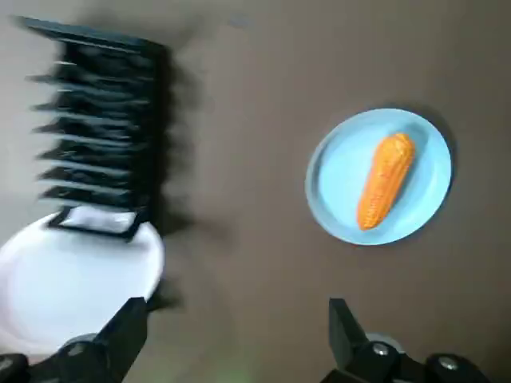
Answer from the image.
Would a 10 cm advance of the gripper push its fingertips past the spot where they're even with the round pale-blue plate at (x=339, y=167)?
no
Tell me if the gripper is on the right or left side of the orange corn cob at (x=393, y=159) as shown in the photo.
left
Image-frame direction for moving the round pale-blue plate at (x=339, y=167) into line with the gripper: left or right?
left
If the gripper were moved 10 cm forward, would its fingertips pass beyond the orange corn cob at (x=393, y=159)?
no
